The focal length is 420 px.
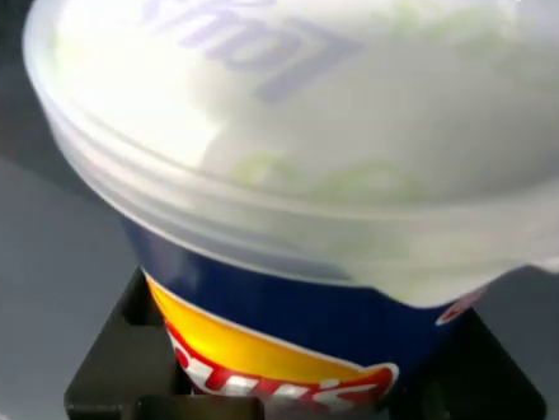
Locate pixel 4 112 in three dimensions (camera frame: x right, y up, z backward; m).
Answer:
(-0.227, 0.081, -0.331)

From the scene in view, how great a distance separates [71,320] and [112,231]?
2.57 inches

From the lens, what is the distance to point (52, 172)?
302 millimetres

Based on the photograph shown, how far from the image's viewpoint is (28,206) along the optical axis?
281 millimetres

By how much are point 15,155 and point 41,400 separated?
7.36 inches

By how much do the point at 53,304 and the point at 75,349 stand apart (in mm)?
33

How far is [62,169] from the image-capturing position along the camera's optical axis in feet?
0.997

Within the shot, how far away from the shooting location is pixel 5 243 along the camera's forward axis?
0.262m

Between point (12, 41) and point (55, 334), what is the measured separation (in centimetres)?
30.6

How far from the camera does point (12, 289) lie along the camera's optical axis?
0.245m

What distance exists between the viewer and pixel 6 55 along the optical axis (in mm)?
373

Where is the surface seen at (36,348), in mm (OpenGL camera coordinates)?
(-138, -79, -227)

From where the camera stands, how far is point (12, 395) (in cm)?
21.0

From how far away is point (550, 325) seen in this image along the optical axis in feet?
0.923

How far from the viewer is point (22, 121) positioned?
327 millimetres

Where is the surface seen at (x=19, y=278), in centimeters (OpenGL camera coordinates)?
(-16.2, -4.3, -25.0)

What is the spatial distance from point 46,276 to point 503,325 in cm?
29.2
